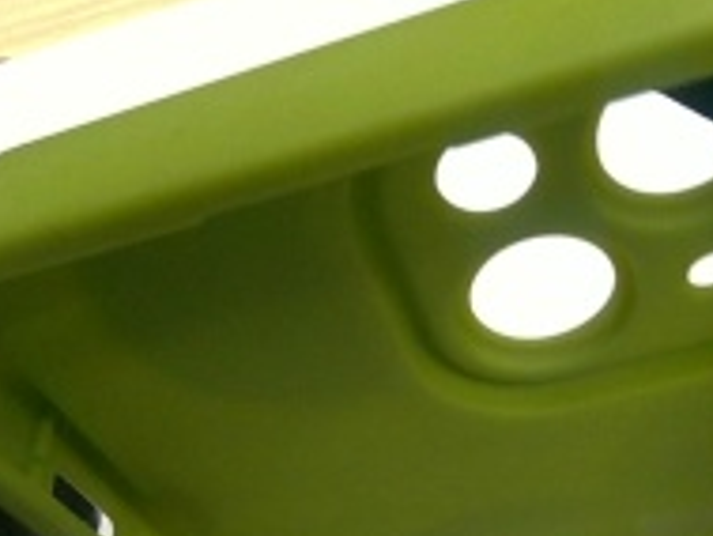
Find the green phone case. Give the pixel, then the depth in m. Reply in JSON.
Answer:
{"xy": [450, 435], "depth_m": 0.080}

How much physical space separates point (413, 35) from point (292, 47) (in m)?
0.358

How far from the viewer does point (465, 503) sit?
0.087m

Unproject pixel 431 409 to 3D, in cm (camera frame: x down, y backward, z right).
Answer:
(1.4, -7.8, 0.7)

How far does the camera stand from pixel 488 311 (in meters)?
0.293

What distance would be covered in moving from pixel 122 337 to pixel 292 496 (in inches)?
1.18

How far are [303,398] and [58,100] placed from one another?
29.7 centimetres

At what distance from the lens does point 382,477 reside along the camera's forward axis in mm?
84

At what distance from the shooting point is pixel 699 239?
6.2cm

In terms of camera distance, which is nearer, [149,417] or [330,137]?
[330,137]

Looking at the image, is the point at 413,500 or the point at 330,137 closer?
the point at 330,137

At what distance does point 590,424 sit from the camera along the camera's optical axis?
8.0 centimetres

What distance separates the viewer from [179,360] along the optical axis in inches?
2.73

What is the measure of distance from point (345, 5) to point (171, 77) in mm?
115

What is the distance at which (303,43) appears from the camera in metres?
0.400

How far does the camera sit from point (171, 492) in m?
0.083

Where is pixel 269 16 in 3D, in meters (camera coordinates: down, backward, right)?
(-0.122, -0.413, -0.041)

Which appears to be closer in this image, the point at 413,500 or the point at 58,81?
the point at 413,500
